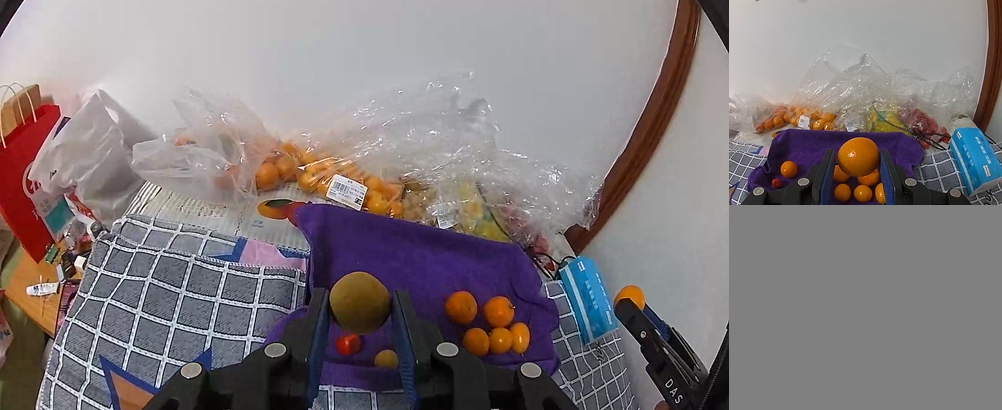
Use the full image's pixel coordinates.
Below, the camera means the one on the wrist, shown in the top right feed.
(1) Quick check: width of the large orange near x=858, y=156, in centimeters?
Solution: I'd say 3.2 centimeters.
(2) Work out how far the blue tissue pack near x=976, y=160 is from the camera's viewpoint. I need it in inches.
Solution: The depth is 8.9 inches.
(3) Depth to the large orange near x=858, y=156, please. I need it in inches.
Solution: Close to 4.2 inches.
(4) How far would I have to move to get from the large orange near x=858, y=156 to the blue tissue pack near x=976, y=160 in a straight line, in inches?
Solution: approx 10.8 inches
